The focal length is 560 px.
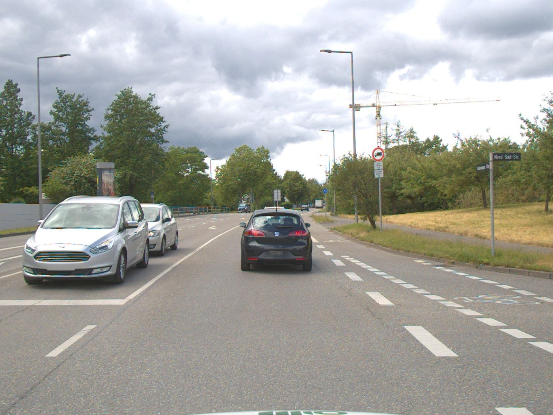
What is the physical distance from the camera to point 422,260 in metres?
16.0

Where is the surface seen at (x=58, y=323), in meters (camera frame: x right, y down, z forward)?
(-2.84, 1.44, 7.25)

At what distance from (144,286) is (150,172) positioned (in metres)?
57.4

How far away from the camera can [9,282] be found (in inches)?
441

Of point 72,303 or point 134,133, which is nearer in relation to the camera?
point 72,303

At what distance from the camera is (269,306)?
339 inches

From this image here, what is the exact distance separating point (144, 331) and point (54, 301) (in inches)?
111

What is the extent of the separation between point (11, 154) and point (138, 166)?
18.4 meters

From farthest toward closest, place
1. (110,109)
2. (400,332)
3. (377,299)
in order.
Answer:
(110,109)
(377,299)
(400,332)

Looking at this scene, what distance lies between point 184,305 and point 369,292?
3.45 meters

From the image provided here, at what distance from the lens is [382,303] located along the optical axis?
8975 millimetres

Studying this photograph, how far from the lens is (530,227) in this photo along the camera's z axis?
2460 centimetres

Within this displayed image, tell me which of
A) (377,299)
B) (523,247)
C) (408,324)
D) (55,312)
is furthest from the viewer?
(523,247)

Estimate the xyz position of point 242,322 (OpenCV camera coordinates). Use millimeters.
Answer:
(-453, 1465, 7494)

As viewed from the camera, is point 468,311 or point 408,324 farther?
point 468,311

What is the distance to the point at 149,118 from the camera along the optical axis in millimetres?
68569

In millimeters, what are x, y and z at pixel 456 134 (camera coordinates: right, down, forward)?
(12720, -4921, 39565)

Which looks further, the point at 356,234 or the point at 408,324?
the point at 356,234

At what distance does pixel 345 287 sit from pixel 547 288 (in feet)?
13.1

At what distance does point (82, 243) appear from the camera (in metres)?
10.4

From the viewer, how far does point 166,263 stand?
49.4 ft

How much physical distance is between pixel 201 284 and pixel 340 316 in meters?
3.91

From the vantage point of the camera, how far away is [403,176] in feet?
174
